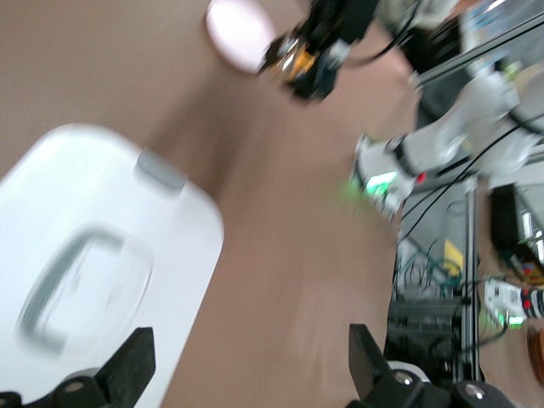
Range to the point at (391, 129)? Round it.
121 cm
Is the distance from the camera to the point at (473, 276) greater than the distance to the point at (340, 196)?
yep
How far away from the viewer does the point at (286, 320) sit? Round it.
69 cm
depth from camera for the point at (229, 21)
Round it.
78 cm
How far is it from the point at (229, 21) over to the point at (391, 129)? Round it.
71 cm
